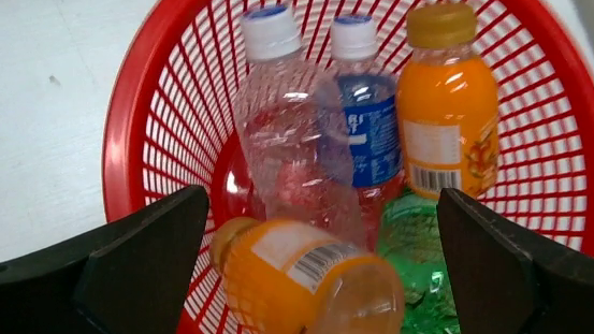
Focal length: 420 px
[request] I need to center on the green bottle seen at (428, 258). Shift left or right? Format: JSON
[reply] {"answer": "right"}
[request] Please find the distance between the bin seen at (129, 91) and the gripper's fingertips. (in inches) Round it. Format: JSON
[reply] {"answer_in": 4}
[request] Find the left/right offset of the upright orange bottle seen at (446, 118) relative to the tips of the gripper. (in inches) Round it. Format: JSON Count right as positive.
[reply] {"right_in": 3}
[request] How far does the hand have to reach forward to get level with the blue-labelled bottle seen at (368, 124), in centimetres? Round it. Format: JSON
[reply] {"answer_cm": 10}
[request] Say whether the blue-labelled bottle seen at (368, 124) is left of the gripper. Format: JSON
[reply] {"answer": false}
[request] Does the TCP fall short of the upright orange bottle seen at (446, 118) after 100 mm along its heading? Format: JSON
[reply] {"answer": false}
